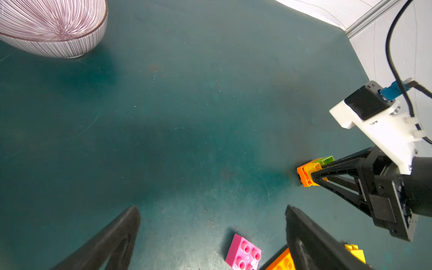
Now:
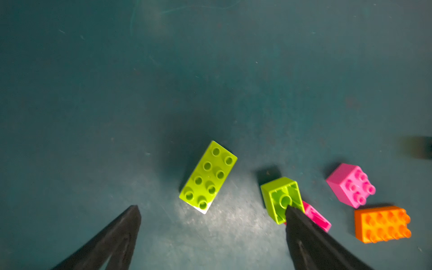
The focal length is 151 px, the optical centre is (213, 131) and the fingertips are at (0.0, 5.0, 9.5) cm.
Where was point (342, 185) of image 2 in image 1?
[234, 265]
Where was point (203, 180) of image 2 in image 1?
out of view
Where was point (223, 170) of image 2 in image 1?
out of view
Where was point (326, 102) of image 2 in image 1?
[203, 183]
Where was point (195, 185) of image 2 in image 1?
out of view
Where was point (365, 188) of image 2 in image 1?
[253, 256]
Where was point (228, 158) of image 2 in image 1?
out of view
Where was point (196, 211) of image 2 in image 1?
out of view
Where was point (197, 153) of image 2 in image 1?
out of view
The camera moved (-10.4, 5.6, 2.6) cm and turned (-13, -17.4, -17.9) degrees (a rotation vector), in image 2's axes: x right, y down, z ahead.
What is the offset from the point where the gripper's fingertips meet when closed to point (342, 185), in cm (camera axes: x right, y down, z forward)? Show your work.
Match in image 1: (234, 265)
Lens distortion: small
Without the rotation = (234, 265) rotated by (13, 17.4, 17.9) degrees = (242, 224)
Shift in x = 242 - 342 = -100 px
Pixels from centre = 242 - 213 = 29 px
Depth = (focal length * move right - pixels from centre * move ahead) / shift = (151 * (-10.4) - 29 * 2.6) / (-100) = (-1570.4 - 75.4) / (-100) = -1645.8 / (-100) = 16.5 cm
Right of the camera ≈ 14.1 cm
Down from the camera ≈ 5.6 cm
Offset = (right, down, depth) - fingertips = (14.1, 5.6, 16.5) - (0.0, 5.0, 9.5) = (14.1, 0.6, 7.0) cm
Is that point where the fingertips would close? no
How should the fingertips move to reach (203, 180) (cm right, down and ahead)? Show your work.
Match in image 1: out of view, so can't triangulate
Depth by eye ≈ 15.0 cm
Right of the camera ≈ -1.0 cm
Down from the camera ≈ 4.6 cm
Offset = (right, down, depth) - fingertips = (-1.0, 4.6, 15.0) - (0.0, 5.0, 9.5) = (-1.0, -0.4, 5.5) cm
Is that point where the fingertips would close? no
